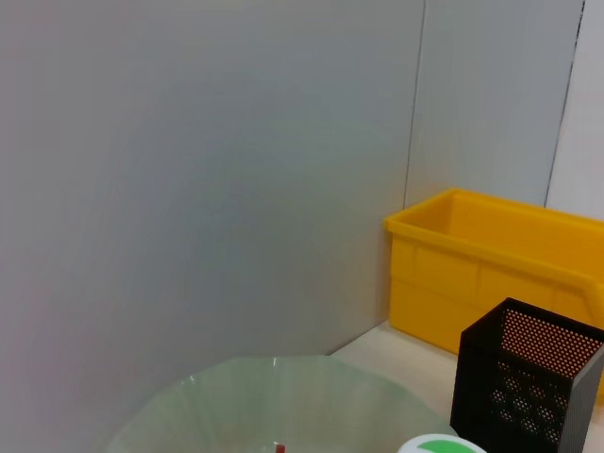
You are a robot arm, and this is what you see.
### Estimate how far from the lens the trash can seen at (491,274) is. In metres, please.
Around 0.485m

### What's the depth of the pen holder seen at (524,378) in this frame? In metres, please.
Around 0.350m

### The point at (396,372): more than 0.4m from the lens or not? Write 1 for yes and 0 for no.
1

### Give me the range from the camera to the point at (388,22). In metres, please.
Around 0.465m

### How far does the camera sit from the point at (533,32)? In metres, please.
Around 0.676m

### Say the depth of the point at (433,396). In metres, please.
Around 0.486m

